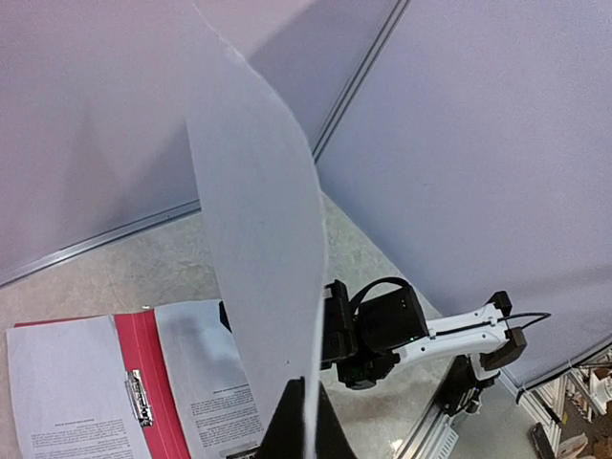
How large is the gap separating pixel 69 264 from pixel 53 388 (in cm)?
24.8

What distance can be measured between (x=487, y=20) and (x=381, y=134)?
0.439 metres

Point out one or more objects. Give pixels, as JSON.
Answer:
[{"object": "sheet", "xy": [263, 258]}]

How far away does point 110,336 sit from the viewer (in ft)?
1.552

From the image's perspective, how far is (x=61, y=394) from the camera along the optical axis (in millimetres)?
370

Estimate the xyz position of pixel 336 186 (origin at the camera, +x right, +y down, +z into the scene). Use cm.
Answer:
(10.8, -11.9, 105.6)

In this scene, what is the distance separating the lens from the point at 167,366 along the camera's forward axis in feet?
1.587

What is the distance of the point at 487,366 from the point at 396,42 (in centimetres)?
79.5

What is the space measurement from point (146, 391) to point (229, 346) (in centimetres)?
17.4

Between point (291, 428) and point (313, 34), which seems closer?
point (291, 428)

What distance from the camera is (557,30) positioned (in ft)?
1.610

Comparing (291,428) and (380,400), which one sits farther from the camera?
(380,400)

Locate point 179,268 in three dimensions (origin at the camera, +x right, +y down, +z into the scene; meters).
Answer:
(-0.255, 0.092, 0.635)

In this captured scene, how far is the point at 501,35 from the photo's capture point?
1.921 feet

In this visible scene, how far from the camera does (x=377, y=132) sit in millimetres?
902

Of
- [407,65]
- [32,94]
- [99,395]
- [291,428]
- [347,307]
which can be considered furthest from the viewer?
[407,65]

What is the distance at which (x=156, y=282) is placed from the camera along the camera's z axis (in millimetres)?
592

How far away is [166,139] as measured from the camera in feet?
1.866
